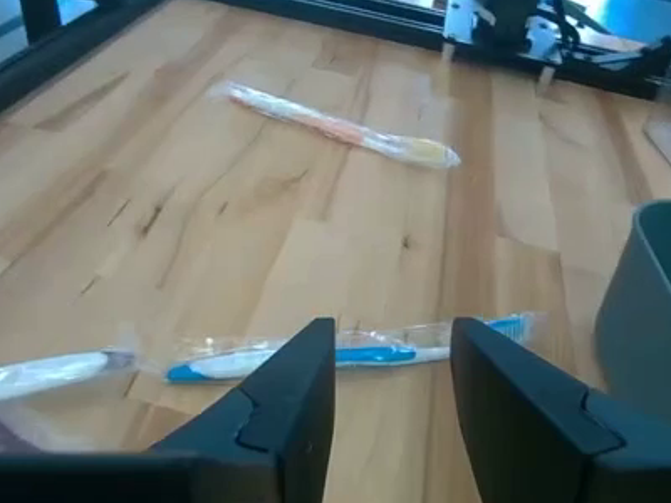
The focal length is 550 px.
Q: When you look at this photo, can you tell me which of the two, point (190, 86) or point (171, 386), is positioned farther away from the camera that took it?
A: Point (190, 86).
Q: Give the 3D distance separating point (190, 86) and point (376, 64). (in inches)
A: 7.4 inches.
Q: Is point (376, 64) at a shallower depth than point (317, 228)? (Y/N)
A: N.
